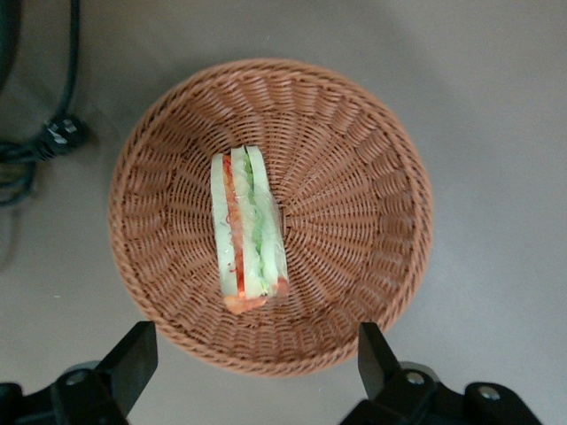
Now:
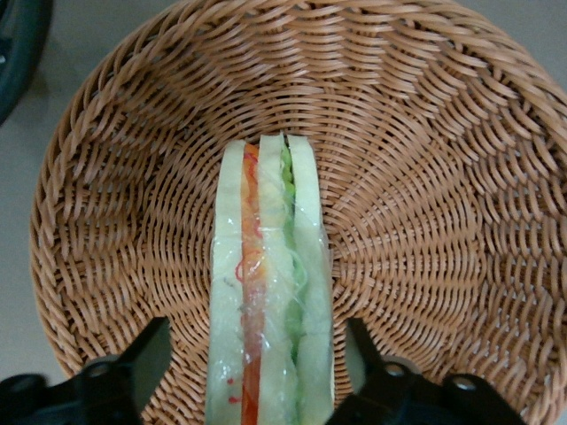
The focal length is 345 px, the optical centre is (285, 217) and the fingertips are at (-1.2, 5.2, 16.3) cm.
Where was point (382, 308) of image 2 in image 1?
[320, 241]
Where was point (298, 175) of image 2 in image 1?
[254, 168]
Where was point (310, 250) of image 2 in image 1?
[263, 203]
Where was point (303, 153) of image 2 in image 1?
[256, 155]
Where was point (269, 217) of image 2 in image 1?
[240, 191]
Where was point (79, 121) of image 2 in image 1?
[130, 156]
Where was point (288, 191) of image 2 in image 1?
[249, 177]
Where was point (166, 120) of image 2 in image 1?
[175, 149]
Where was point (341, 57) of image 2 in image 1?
[269, 98]
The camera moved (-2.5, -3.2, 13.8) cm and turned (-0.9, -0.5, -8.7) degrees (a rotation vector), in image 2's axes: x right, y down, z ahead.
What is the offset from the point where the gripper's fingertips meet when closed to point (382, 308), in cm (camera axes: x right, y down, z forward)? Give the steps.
Same point in image 1: (320, 241)
Lens distortion: small
Corrected for the turn = (320, 241) rotated by (0.9, 0.5, 8.7) degrees = (319, 241)
Parallax in y = 241 − 308 = -67 px
Pixels from centre = 241 − 217 = 24 px
Depth = (focal length × move down − pixels from centre × move ahead) / parallax = (345 × (-3.2) − 24 × 13.8) / (-67) = (-1104 − 331.2) / (-67) = -1435.2 / (-67) = 21.4 cm
Right of the camera = (x − centre x) × depth / focal length = (382 − 285) × 21.4 / 345 = 6.0 cm
Down from the camera = (y − centre y) × depth / focal length = (308 − 217) × 21.4 / 345 = 5.6 cm
Offset = (right, down, depth) − fingertips = (6.0, 5.6, 21.4) − (-1.2, 5.2, 16.3) = (7.2, 0.4, 5.1) cm
Between the fingers? no
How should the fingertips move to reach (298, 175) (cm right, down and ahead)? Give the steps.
Same point in image 1: (254, 168)
Lens distortion: small
Corrected for the turn = (254, 168) rotated by (0.9, 0.5, 8.7) degrees = (265, 159)
Parallax in x = 265 − 298 = -33 px
Pixels from centre = 265 − 285 = -20 px
Depth = (focal length × move right − pixels from centre × move ahead) / parallax = (345 × (-2.5) − (-20) × 13.8) / (-33) = (-862.5 − (-276)) / (-33) = -586.5 / (-33) = 17.8 cm
Right of the camera = (x − centre x) × depth / focal length = (298 − 285) × 17.8 / 345 = 0.7 cm
Down from the camera = (y − centre y) × depth / focal length = (175 − 217) × 17.8 / 345 = -2.2 cm
Offset = (right, down, depth) − fingertips = (0.7, -2.2, 17.8) − (-1.2, 5.2, 16.3) = (1.9, -7.4, 1.5) cm
Between the fingers? no
